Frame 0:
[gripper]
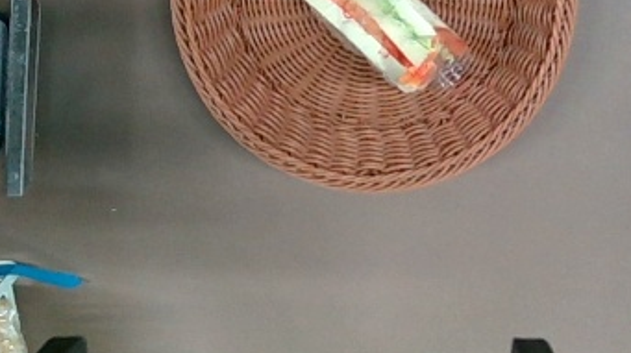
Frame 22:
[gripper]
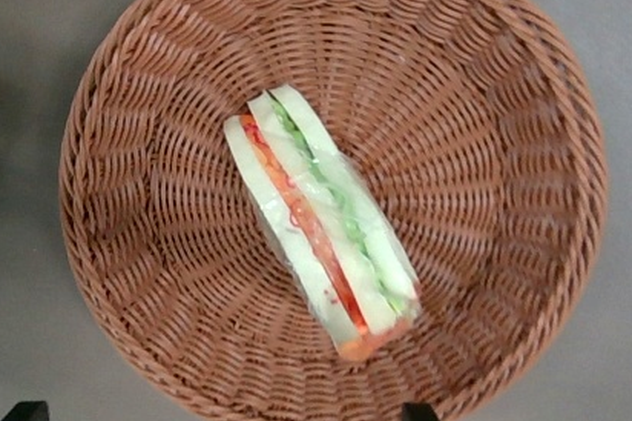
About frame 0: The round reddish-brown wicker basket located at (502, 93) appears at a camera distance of 55.6 centimetres.
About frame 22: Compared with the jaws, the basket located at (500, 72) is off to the right.
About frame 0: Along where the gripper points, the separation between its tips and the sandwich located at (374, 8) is 32.9 centimetres.
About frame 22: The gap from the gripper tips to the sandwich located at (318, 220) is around 13.5 centimetres.
